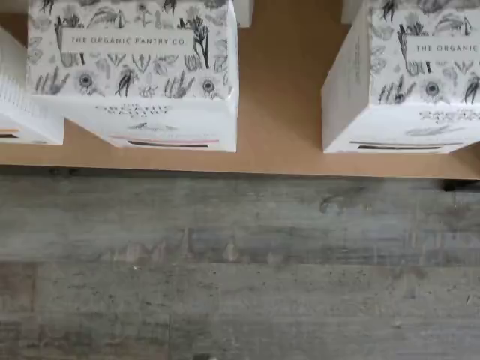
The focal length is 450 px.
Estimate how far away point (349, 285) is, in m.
0.501
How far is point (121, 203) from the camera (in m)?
0.510
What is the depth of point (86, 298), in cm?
49.8
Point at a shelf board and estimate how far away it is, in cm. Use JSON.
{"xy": [290, 46], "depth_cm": 45.3}
